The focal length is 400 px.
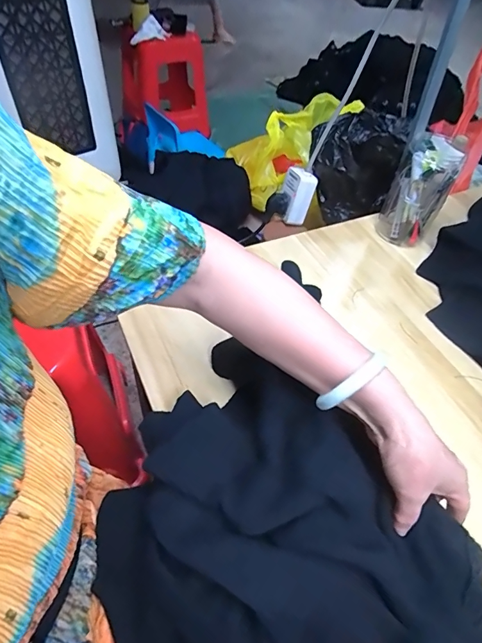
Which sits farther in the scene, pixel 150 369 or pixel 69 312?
pixel 150 369

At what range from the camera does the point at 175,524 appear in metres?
0.347

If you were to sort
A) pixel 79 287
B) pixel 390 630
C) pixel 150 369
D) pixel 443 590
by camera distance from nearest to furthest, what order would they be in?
1. pixel 79 287
2. pixel 390 630
3. pixel 443 590
4. pixel 150 369

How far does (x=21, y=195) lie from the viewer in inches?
8.13

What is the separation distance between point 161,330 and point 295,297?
24.2cm

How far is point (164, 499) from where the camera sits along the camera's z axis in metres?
0.364

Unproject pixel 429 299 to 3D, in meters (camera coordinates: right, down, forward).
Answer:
(0.279, -0.033, 0.594)

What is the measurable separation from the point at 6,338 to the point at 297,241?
49.1cm

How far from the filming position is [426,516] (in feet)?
1.110

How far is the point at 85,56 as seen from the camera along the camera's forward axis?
101.8 cm

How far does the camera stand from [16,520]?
0.223 m

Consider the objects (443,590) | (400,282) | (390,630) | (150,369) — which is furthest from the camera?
(400,282)

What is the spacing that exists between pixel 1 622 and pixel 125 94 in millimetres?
2196

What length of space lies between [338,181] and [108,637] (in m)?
0.711

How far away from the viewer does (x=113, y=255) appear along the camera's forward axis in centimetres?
25.6

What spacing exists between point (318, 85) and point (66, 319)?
8.869 ft

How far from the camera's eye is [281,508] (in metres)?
0.322

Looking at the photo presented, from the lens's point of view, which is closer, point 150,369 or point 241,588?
point 241,588

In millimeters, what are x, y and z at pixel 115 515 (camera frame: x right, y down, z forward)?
(-138, 214, 444)

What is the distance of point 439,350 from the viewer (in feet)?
1.760

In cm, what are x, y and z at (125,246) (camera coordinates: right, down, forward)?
(-7.5, -4.9, 26.1)

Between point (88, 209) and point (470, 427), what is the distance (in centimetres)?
46.1

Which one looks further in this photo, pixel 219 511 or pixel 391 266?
pixel 391 266
